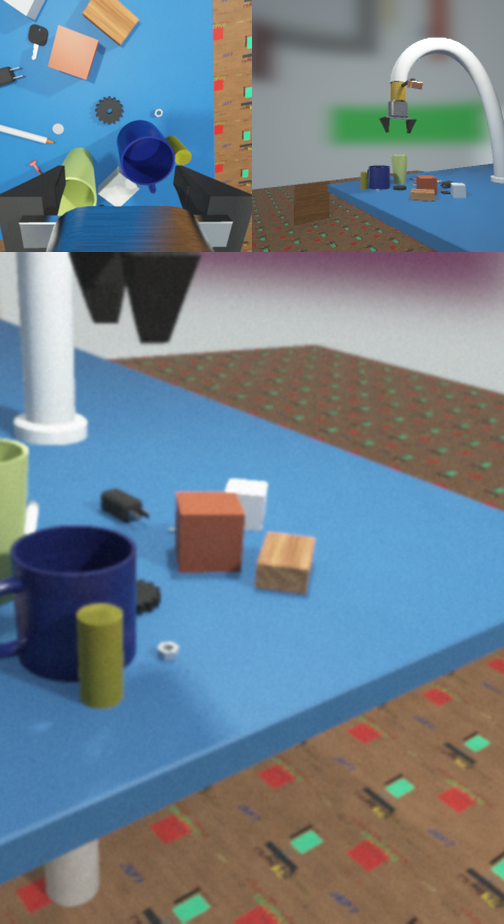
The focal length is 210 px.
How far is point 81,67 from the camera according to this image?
277 millimetres

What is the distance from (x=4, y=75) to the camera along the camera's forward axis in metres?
0.298

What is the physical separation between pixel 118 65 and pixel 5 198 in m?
0.271

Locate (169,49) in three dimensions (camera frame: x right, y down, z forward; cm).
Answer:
(6.9, -12.1, 33.5)

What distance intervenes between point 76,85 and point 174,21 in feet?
0.589

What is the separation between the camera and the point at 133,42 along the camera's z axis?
0.325 metres

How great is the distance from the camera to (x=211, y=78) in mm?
358

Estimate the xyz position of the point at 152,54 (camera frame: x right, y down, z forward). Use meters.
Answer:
(0.042, -0.114, 0.334)

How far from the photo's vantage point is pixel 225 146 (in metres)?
1.337

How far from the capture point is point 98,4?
0.924 feet

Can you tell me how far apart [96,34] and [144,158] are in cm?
22.6

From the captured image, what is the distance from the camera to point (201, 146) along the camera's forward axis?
39.7 centimetres

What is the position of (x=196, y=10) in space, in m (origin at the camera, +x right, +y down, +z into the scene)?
(0.105, -0.174, 0.321)

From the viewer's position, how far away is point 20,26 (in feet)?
0.981

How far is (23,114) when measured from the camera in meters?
0.341

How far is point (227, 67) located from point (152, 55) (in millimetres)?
1003
